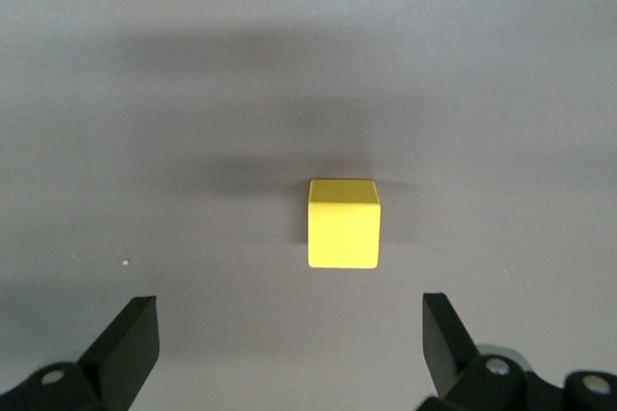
Tell me the width of the yellow block in the real world. Give it in mm. Roughly is fine. Return JSON.
Answer: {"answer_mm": 49}
